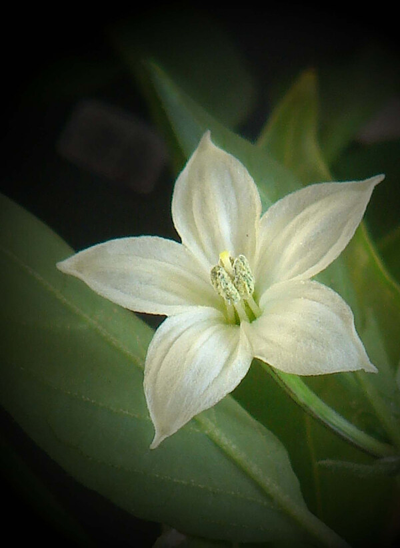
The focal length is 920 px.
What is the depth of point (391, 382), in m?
0.08
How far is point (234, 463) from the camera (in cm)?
7.7
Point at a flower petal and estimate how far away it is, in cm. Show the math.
Position in the image: (143, 275)
Opposite edges: (58, 263), (213, 288)
Apparent size = sqrt((213 - 58)**2 + (288 - 263)**2) = 157 px
Real size ~ 1.3 cm
Distance = focal length * real size / apparent size = 920 * 1.3 / 157 = 7.6 cm
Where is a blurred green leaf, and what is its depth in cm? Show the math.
Position in the image: (201, 121)
Opposite edges: (147, 66), (289, 191)
Apparent size = sqrt((289 - 147)**2 + (191 - 66)**2) = 189 px
Real size ~ 1.7 cm
Distance = focal length * real size / apparent size = 920 * 1.7 / 189 = 8.3 cm
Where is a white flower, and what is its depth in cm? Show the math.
Position in the image: (233, 284)
Opposite edges: (148, 351), (383, 177)
Apparent size = sqrt((383 - 148)**2 + (351 - 177)**2) = 292 px
Real size ~ 2.3 cm
Distance = focal length * real size / apparent size = 920 * 2.3 / 292 = 7.2 cm
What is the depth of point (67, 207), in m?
0.10
